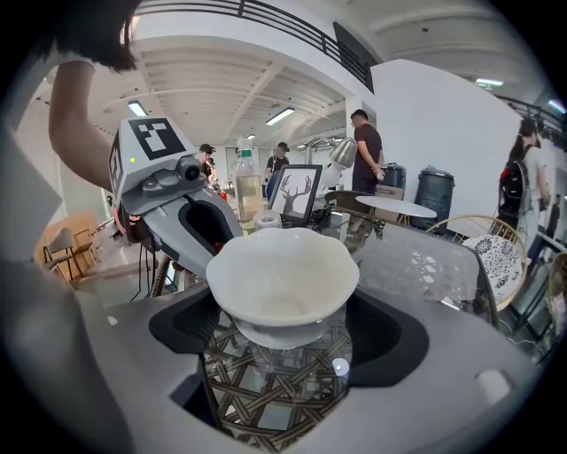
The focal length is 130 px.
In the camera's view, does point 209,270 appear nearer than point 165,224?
Yes

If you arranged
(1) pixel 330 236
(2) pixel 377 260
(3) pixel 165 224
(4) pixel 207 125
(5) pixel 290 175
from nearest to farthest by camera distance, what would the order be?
(3) pixel 165 224 → (2) pixel 377 260 → (1) pixel 330 236 → (5) pixel 290 175 → (4) pixel 207 125

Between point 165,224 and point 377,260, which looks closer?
point 165,224

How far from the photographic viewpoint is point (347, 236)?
0.328 meters

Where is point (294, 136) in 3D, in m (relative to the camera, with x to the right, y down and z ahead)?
(0.405, -2.981, 4.107)

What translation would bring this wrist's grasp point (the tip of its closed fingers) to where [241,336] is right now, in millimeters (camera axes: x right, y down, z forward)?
(-38, 71, 11)

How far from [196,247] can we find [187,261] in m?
0.014

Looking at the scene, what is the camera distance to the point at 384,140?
2.047m

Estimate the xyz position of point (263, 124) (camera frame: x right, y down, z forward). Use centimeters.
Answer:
(-59.6, -307.0, 360.1)

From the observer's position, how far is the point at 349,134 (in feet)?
6.599

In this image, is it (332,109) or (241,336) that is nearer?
(241,336)

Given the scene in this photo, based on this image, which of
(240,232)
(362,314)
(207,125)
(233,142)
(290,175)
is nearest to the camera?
(362,314)

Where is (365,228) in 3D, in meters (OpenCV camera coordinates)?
(0.249, 0.015, 0.365)

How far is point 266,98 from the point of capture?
214.6 centimetres

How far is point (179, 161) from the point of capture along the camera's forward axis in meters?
0.109

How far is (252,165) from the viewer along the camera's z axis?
1.066 ft

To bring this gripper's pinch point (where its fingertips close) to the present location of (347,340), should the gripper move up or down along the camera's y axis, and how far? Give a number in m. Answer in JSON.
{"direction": "down", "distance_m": 0.071}

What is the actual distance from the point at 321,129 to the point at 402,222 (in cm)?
468.0

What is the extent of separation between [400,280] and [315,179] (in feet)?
1.102

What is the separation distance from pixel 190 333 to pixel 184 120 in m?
4.678

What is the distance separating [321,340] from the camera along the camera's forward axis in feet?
0.365

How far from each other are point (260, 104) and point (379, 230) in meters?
3.579

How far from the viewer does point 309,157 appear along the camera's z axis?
42.6 centimetres

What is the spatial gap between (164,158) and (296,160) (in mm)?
5097

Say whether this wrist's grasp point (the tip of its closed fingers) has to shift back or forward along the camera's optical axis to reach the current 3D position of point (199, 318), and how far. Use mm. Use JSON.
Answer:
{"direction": "back", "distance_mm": 50}

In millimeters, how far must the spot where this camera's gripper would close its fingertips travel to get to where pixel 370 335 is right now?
78

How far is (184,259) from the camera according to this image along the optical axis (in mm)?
100
